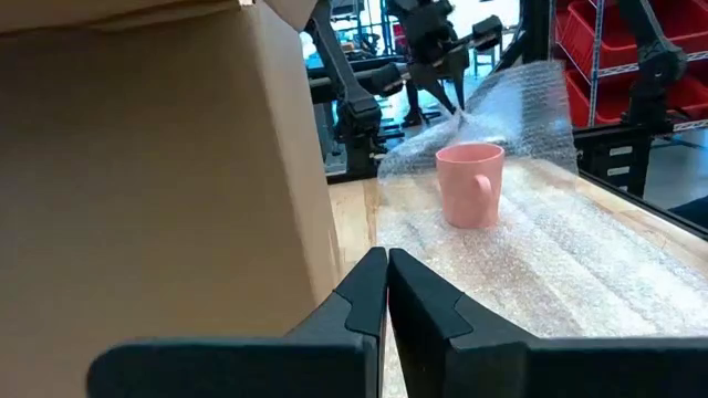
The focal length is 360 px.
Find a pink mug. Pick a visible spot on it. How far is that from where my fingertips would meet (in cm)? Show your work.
Where the fingertips would meet: pixel (390, 264), depth ≈ 11.0 cm
Pink mug: pixel (468, 161), depth ≈ 42.8 cm
Ahead = object depth − fingertip depth = 42.8 − 11.0 = 31.8 cm
Right of the fingertips ≈ 12.3 cm
Down from the fingertips ≈ -6.7 cm
Straight-line distance = √(ahead² + right² + down²) = √(31.8² + 12.3² + (-6.7)²) = 34.7 cm
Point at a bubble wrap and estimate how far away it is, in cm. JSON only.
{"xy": [559, 269], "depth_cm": 35.0}
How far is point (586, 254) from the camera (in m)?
0.364
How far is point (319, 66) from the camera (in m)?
0.694
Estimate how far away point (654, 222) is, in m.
0.397
